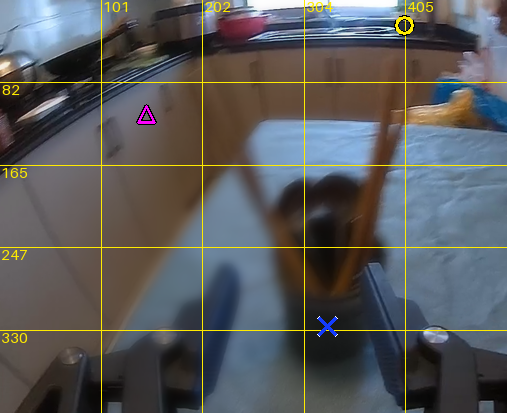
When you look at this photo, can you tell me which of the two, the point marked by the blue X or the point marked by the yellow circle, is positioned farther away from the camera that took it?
The point marked by the yellow circle.
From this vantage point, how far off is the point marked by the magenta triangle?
1.29 meters.
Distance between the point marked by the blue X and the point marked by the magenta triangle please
1.27 meters.
